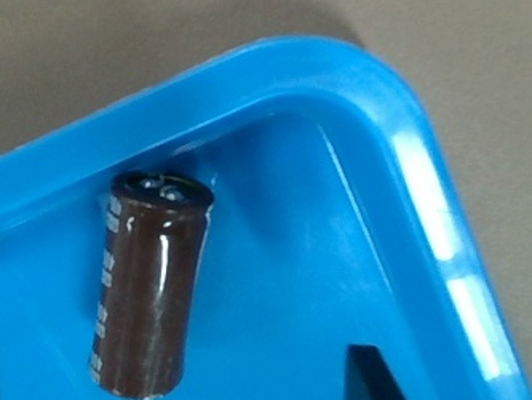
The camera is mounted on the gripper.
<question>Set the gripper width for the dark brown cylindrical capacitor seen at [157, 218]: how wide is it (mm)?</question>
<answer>Around 25 millimeters.</answer>
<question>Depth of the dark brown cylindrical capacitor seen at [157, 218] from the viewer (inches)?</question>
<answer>Around 7 inches.</answer>
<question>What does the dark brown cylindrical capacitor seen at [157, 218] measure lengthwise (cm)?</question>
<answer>Around 7 centimeters.</answer>
